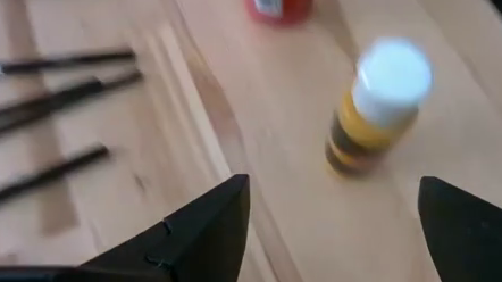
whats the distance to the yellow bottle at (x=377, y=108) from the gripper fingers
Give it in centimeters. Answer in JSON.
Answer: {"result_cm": 4.7}
